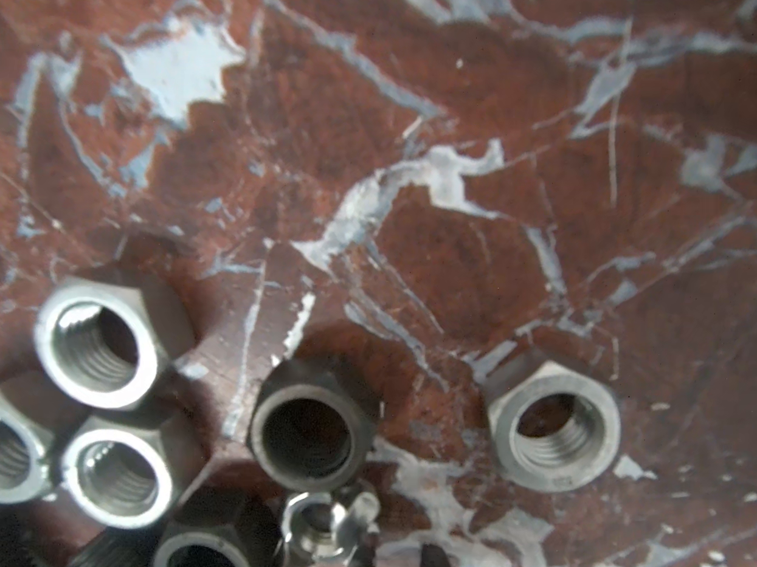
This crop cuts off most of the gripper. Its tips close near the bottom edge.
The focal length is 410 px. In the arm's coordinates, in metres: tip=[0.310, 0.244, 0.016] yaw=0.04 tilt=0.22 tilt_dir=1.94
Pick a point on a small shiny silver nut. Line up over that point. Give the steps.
Small shiny silver nut: at (130, 305)
Where the gripper would land: (391, 539)
Gap right in the image: about -0.048 m
Gap up in the image: about 0.058 m
Image right, in the arm's axes = (cos(yaw), sin(yaw)) = (cos(0.04), sin(0.04)) = (0.999, 0.040)
Image up, in the arm's axes = (-sin(yaw), cos(yaw)) = (-0.040, 0.999)
Move = gap right * image right + gap up * image up = -0.048 * (0.999, 0.040) + 0.058 * (-0.040, 0.999) = (-0.050, 0.056) m
New position = tip + move = (0.310, 0.244) + (-0.050, 0.056) = (0.260, 0.300) m
Length of the move = sqrt((-0.050)^2 + 0.056^2) = 0.075 m
Lined up before moving (within 0.02 m)? 0.075 >= 0.02, so no
